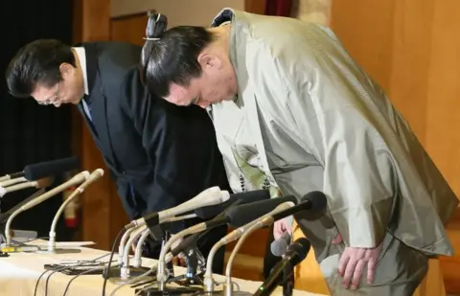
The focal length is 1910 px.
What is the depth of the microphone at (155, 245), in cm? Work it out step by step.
Edge pixels: (141, 254), (190, 213)
True span parallel to the image plane ≈ 20.4 cm
Apparent span = √((190 - 141)² + (254 - 213)²) = 64 px
Distance from the camera = focal length × true span / apparent span = 1910 × 20.4 / 64 = 608.8 cm
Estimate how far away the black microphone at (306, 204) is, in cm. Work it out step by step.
Edge pixels: (273, 220), (325, 194)
True span parallel to the image plane ≈ 17.1 cm
Apparent span = √((325 - 273)² + (220 - 194)²) = 58 px
Distance from the camera = focal length × true span / apparent span = 1910 × 17.1 / 58 = 563.1 cm
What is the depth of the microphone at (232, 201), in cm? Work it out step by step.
Edge pixels: (196, 215), (268, 190)
True span parallel to the image plane ≈ 23.3 cm
Apparent span = √((268 - 196)² + (215 - 190)²) = 76 px
Distance from the camera = focal length × true span / apparent span = 1910 × 23.3 / 76 = 585.6 cm
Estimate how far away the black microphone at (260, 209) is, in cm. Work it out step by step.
Edge pixels: (227, 223), (293, 195)
True span parallel to the image plane ≈ 21.1 cm
Apparent span = √((293 - 227)² + (223 - 195)²) = 72 px
Distance from the camera = focal length × true span / apparent span = 1910 × 21.1 / 72 = 559.7 cm
